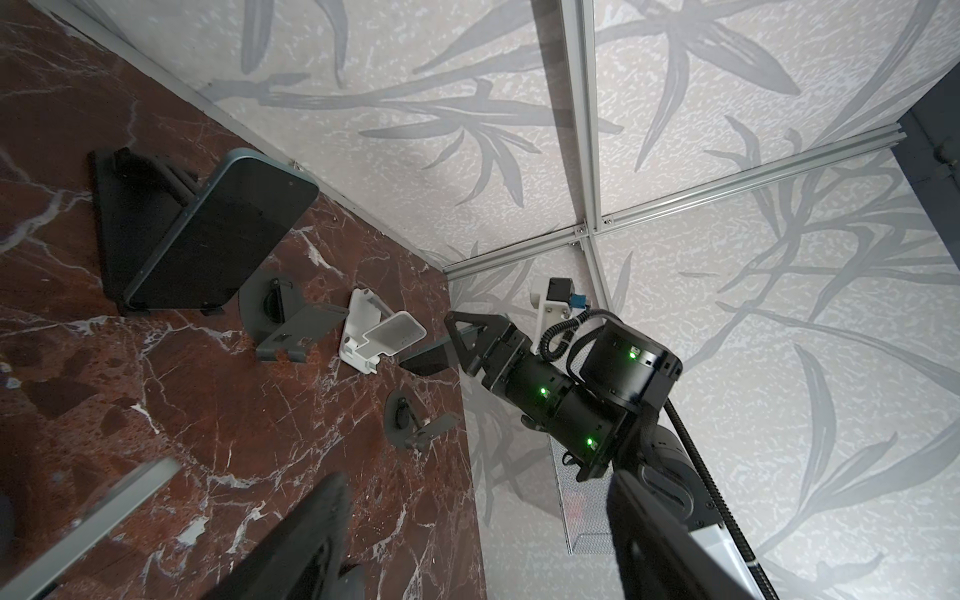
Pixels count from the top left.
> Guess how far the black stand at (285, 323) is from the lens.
Maybe 33.2 cm.
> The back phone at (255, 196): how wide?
I'd put it at 7.3 cm.
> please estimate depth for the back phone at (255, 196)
That's 23.7 cm.
